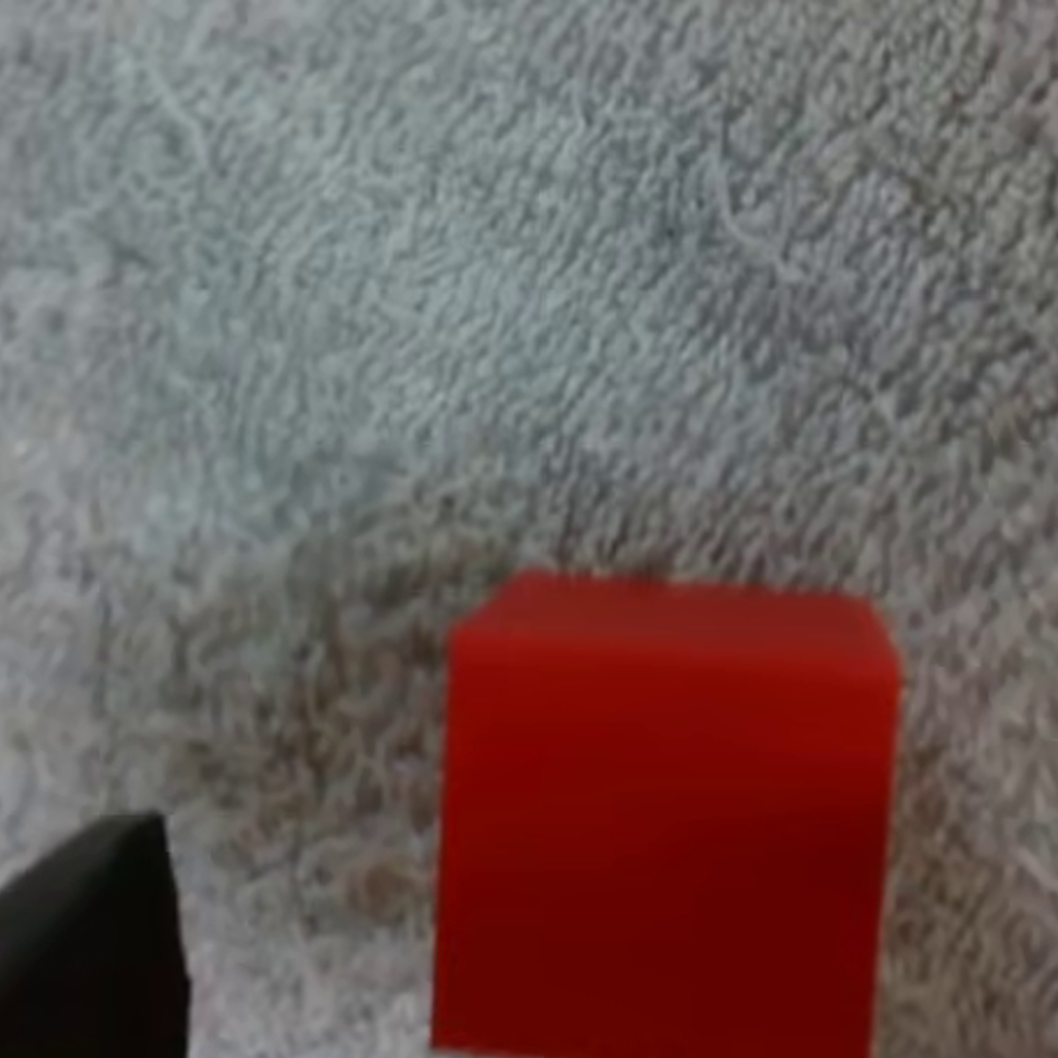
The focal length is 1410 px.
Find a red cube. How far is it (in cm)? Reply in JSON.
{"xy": [665, 829], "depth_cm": 12.2}
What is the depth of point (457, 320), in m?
0.148
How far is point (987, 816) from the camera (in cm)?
15.4
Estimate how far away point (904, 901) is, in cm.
15.7
